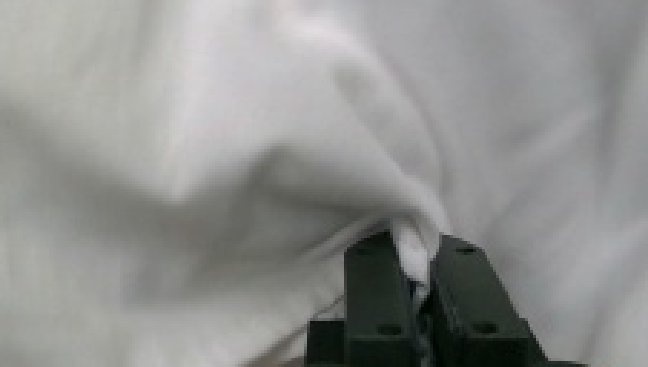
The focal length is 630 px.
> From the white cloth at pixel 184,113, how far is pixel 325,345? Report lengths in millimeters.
47 millimeters
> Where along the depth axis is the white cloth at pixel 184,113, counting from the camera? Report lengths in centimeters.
10.5 centimeters
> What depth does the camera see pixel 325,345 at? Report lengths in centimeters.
8.1 centimeters
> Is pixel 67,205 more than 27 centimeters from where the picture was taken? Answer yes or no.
no
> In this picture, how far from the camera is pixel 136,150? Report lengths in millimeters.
103 millimeters
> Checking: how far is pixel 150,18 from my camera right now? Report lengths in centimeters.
12.3 centimeters
